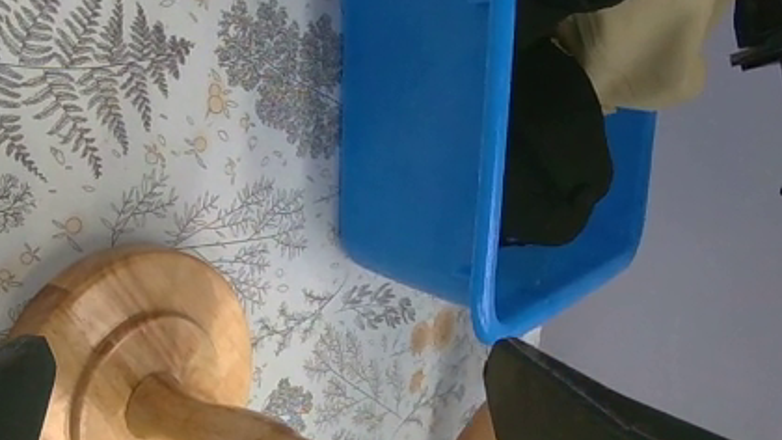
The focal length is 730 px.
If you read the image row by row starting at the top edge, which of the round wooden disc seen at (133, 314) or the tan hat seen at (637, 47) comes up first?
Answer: the tan hat
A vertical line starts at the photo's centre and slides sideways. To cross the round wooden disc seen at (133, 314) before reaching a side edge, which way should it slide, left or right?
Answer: left
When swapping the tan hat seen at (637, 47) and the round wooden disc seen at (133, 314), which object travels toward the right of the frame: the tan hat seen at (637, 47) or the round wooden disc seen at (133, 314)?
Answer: the round wooden disc
